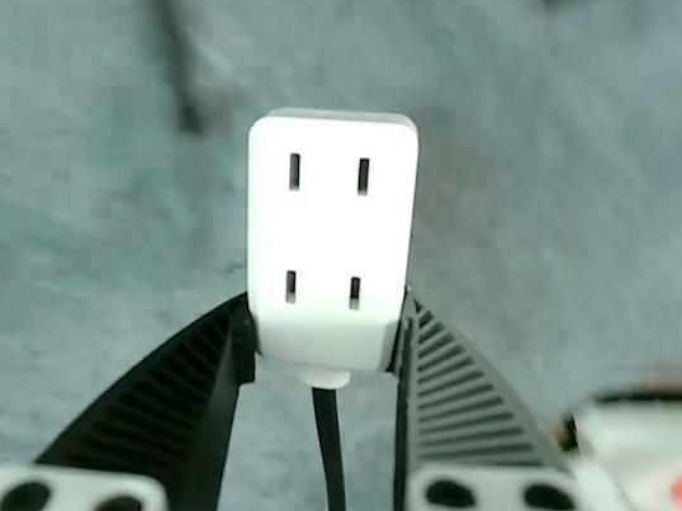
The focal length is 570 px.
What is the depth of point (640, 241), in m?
0.194
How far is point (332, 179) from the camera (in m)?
0.113
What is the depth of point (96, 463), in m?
0.082
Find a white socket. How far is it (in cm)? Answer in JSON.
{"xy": [332, 230], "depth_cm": 11.7}
